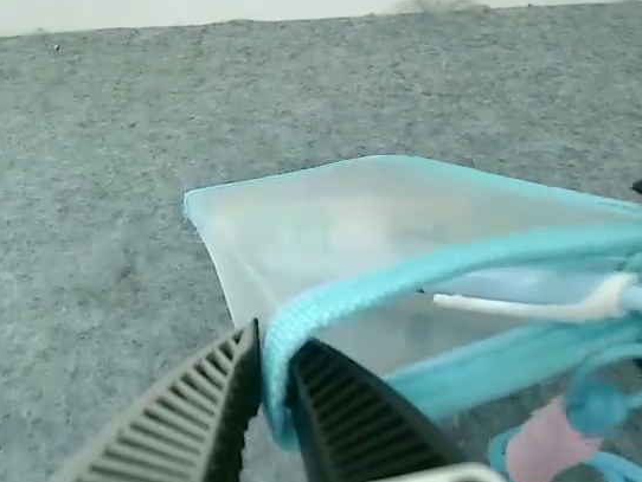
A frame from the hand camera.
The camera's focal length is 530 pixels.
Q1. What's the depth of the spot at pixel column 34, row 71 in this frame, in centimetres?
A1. 37.4 cm or so.

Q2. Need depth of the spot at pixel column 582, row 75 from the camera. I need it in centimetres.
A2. Close to 33.1 cm.

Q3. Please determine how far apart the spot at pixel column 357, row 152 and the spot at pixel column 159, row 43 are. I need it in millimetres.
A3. I get 183 mm.

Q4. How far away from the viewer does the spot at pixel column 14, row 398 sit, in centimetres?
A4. Looks like 22.5 cm.

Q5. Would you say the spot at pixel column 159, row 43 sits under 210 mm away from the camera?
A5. no

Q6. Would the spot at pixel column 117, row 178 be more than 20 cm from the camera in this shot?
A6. yes

